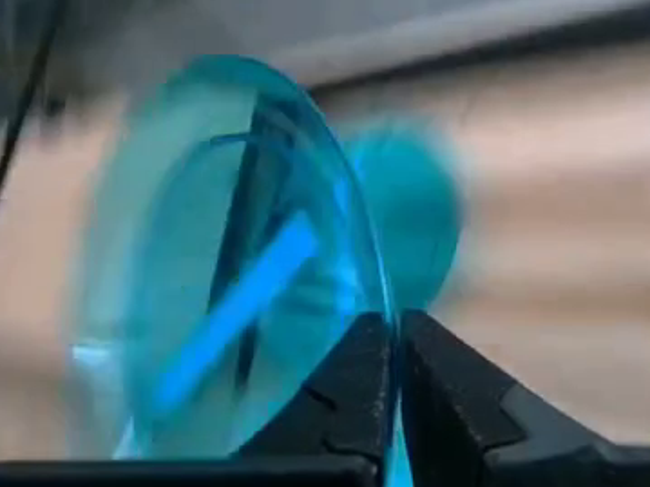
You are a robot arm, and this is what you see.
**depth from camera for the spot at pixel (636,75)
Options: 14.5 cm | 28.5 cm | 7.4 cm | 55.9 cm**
28.5 cm

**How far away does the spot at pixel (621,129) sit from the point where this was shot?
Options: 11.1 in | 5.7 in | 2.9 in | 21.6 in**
11.1 in

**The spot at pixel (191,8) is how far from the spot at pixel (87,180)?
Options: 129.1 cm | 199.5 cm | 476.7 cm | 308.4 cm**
199.5 cm

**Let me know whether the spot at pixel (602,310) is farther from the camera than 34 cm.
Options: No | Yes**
No

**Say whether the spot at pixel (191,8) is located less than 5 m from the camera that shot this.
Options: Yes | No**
Yes

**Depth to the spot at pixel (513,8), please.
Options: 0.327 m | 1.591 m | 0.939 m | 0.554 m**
0.327 m

